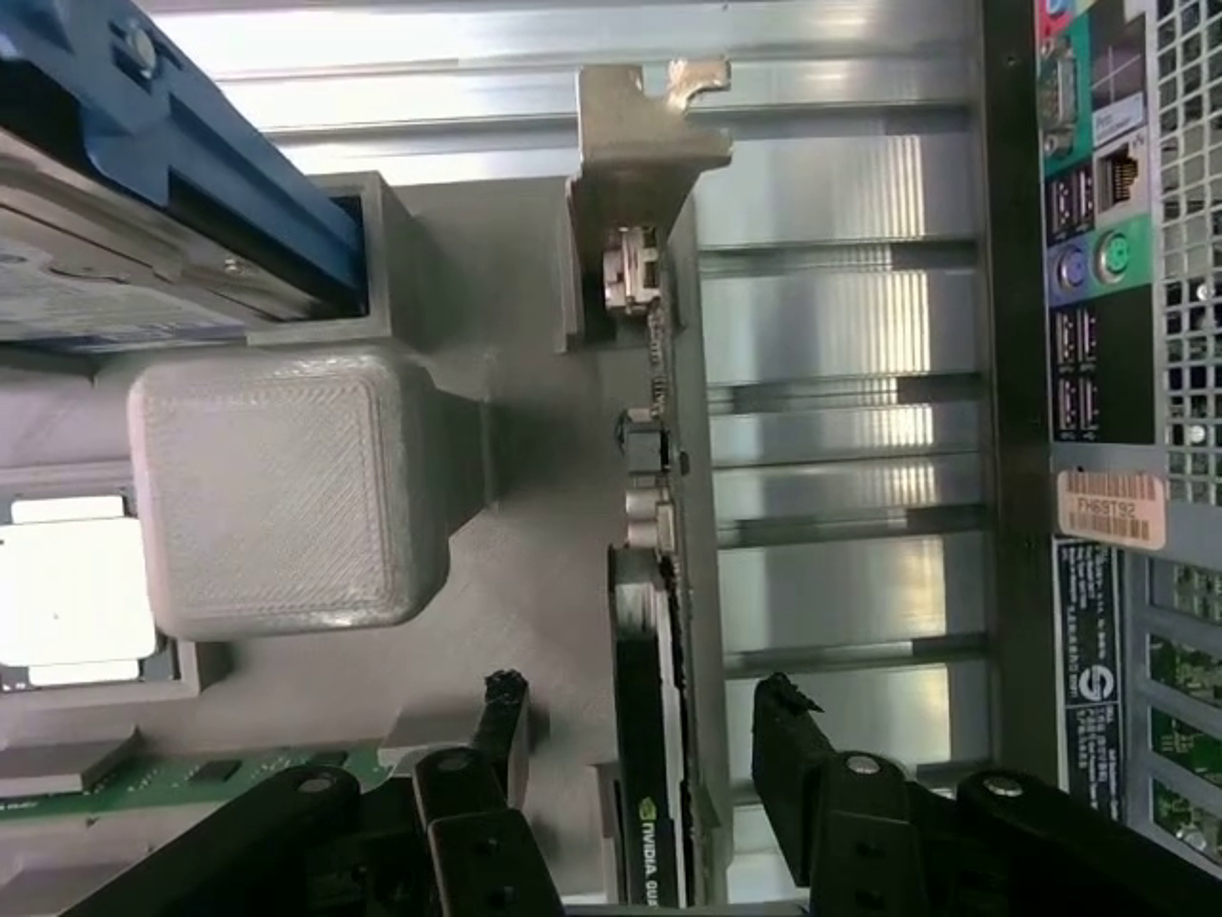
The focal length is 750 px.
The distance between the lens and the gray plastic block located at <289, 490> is 2.8 inches.
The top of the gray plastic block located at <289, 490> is 5.6 inches above the table.
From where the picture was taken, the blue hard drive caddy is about 3.0 inches away.
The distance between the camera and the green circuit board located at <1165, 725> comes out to 8.0 inches.
